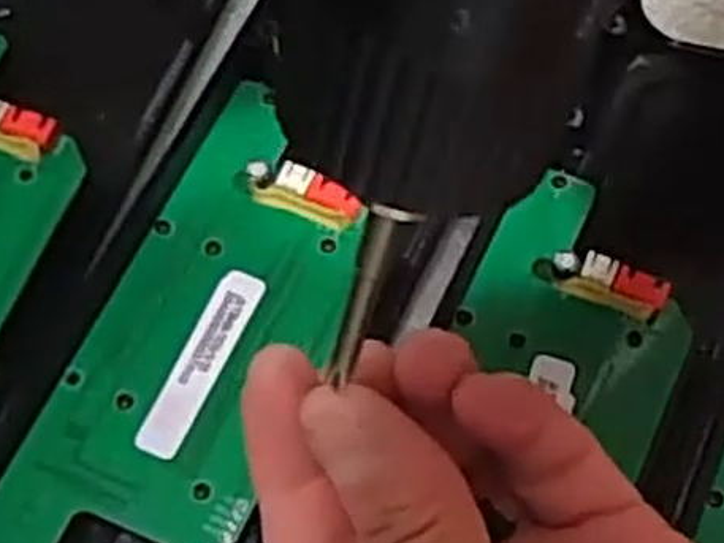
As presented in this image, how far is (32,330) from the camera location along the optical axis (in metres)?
0.282

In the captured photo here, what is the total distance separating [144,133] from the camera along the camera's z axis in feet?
0.995

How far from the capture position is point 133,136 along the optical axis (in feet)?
0.996

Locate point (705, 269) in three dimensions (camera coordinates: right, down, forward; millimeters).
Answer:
(86, 0, 281)

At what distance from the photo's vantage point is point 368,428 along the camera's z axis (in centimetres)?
16.7

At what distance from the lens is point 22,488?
256 millimetres

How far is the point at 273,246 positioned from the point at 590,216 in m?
0.080

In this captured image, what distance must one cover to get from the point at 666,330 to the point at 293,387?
0.422 ft

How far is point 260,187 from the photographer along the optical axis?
0.287 m

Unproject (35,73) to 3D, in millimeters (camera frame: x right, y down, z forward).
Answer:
(-85, -51, 310)

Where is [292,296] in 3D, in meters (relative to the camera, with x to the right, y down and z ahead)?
(-0.017, 0.007, 0.278)

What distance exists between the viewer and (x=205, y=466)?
0.258 meters

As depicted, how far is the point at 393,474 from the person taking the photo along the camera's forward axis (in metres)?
0.165

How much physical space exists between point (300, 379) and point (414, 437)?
20 mm

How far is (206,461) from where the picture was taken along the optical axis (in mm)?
258

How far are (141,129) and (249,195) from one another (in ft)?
0.123

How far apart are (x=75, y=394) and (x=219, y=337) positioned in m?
0.035

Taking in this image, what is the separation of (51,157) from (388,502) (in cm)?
16.3
